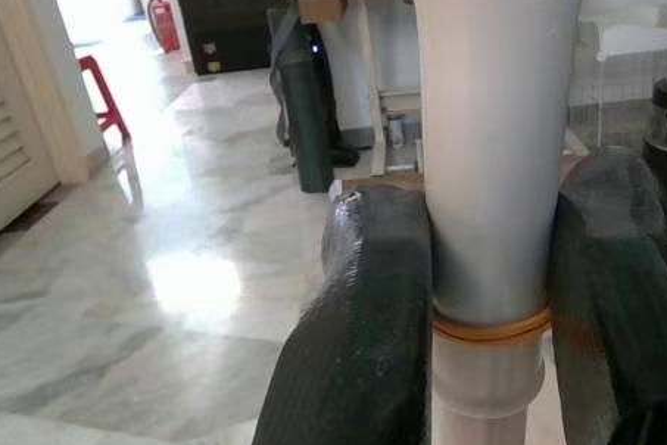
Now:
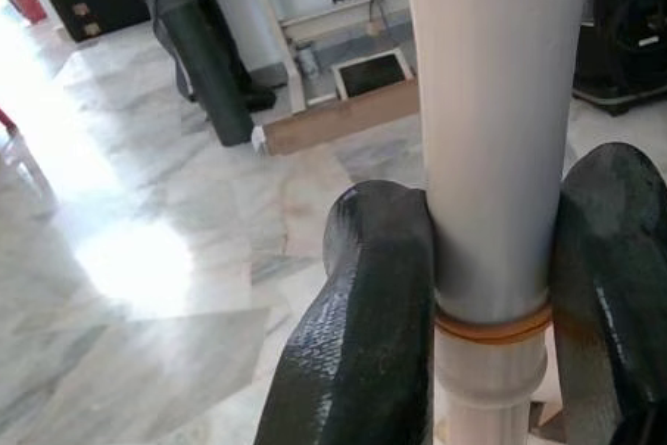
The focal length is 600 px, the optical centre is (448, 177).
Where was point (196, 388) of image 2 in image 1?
[227, 403]
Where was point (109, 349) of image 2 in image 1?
[160, 350]
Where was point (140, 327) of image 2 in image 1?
[191, 337]
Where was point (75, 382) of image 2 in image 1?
[124, 372]
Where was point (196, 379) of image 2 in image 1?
[229, 395]
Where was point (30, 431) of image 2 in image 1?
[75, 405]
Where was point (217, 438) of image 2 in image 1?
out of view
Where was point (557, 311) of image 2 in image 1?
on the gripper
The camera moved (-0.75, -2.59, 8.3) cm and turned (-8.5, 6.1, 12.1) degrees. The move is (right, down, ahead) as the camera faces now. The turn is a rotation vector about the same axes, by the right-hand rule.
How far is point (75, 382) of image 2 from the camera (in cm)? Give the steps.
In image 1: (124, 372)
Lens distortion: small
Corrected for the turn = (124, 372) rotated by (8.5, -6.1, -12.1) degrees = (95, 357)
Parallax in y = 357 − 382 = -25 px
Pixels from centre = 357 − 177 = 180 px
Depth = (focal length × move down − pixels from centre × move ahead) / parallax = (600 × (-2.59) − 180 × 8.3) / (-25) = (-1554 − 1494) / (-25) = -3048 / (-25) = 121.9 cm
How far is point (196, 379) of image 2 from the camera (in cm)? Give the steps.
In image 1: (229, 395)
Lens distortion: small
Corrected for the turn = (229, 395) rotated by (8.5, -6.1, -12.1) degrees = (208, 353)
Parallax in y = 353 − 379 = -26 px
Pixels from centre = 353 − 177 = 176 px
Depth = (focal length × move down − pixels from centre × move ahead) / parallax = (600 × (-2.59) − 176 × 8.3) / (-26) = (-1554 − 1460.8) / (-26) = -3014.8 / (-26) = 116.0 cm
